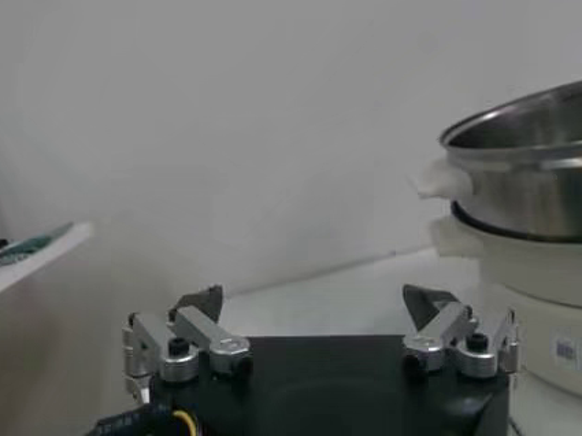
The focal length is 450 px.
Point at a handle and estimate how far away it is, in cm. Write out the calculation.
Pixel: (443, 183)
Edges: (411, 178), (470, 178)
Span in pixels = 470 - 411 = 59 px
Real span ~ 5.3 cm
Depth = focal length * real span / span in pixels = 450 * 5.3 / 59 = 40.4 cm
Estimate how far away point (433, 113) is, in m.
0.70
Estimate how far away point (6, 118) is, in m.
0.75
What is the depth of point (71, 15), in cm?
70.3
